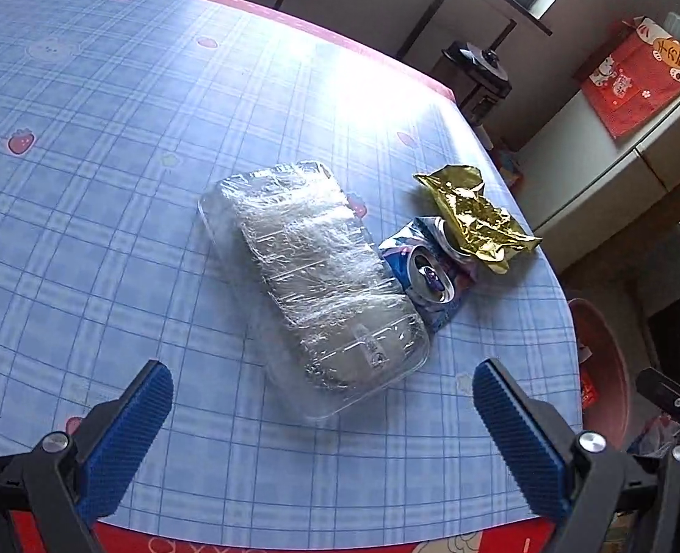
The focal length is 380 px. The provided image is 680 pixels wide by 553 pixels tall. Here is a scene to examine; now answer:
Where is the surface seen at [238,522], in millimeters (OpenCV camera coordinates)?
(-55, 139, 172)

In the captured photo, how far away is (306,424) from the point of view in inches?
8.68

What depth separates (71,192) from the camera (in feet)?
0.70

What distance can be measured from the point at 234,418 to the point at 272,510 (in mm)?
60

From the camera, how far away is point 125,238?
22.0cm

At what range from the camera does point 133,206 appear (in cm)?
23.3

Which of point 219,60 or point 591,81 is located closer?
point 219,60

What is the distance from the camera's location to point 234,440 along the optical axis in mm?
196

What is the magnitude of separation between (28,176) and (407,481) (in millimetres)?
350

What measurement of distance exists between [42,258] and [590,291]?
107.44 inches

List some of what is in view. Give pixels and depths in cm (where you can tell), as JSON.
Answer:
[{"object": "table", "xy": [50, 174], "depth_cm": 20.9}, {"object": "crushed can", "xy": [431, 284], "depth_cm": 28.4}, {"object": "gold wrapper", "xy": [474, 220], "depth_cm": 36.7}, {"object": "clear plastic tray", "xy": [318, 278]}]

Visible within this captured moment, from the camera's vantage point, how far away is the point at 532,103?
155.7 cm

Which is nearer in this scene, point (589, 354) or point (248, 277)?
point (248, 277)

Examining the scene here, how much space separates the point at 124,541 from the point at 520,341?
354mm

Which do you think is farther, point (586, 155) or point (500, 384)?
point (586, 155)

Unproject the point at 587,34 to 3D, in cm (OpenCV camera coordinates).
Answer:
(115.8, -108.4, 117.2)

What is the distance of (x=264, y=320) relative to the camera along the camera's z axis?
0.23 metres

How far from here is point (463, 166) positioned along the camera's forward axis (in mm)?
408
